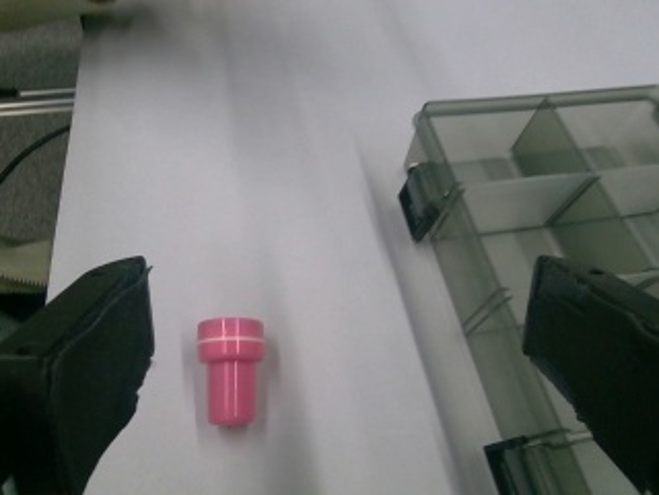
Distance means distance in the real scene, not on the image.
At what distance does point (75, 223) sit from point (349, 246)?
13.3cm

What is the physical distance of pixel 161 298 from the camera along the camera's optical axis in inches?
7.55

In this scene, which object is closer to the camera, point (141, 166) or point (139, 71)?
point (141, 166)

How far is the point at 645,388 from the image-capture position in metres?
0.067

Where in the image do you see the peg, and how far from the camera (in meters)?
(231, 370), 0.160 meters

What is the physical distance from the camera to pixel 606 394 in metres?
0.074

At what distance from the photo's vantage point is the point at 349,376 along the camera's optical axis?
184 mm

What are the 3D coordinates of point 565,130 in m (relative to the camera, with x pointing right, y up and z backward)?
(0.108, 0.054, -0.213)

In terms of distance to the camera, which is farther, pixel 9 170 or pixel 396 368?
pixel 9 170

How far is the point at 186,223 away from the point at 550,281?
168 millimetres

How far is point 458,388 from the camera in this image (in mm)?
186

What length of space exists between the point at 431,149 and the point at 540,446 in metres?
0.121

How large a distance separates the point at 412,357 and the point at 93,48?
0.857 feet

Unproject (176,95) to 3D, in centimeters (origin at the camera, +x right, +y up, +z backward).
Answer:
(-8.9, 8.8, -25.4)

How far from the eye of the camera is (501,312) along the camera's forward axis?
0.161m

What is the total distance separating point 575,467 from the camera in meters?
0.133

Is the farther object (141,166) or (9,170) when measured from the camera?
(9,170)

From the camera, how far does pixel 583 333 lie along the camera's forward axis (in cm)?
7.8
